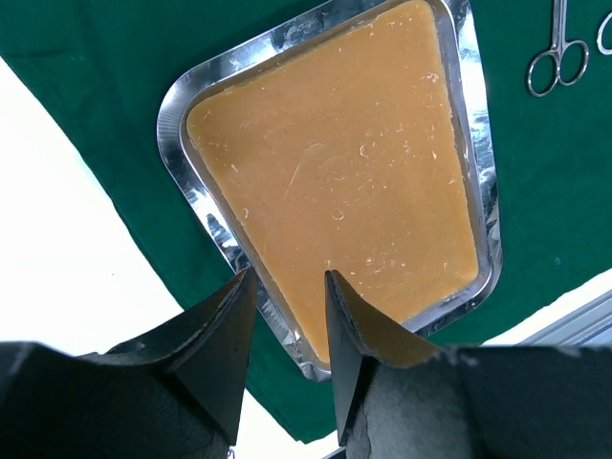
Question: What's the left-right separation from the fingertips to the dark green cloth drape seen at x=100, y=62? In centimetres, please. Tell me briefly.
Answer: It comes to 9.3 cm to the left.

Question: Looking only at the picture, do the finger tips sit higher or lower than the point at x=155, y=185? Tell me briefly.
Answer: In the picture, the finger tips appear lower than the point at x=155, y=185.

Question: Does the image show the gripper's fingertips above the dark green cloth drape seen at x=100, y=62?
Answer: No.

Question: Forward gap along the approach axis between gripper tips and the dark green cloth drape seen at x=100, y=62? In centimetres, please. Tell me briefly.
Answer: Around 9.1 cm to go.

